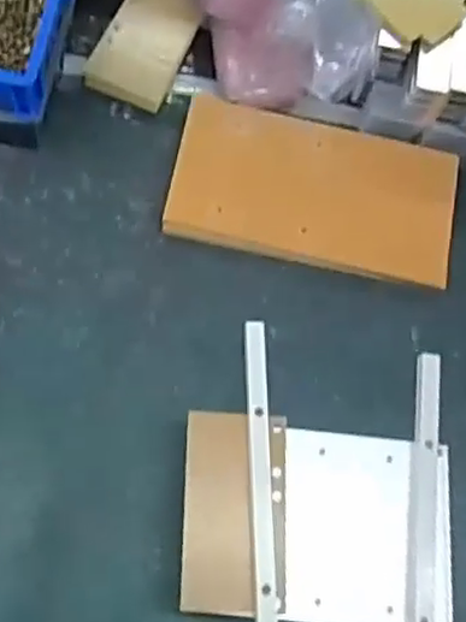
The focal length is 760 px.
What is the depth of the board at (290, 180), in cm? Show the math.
Endpoints: (173, 163), (453, 225)
Real size ≈ 23.0 cm
Size in pixels = sqrt((453 - 173)^2 + (225 - 163)^2) = 287 px
Depth = focal length * real size / size in pixels = 760 * 23.0 / 287 = 60.9 cm
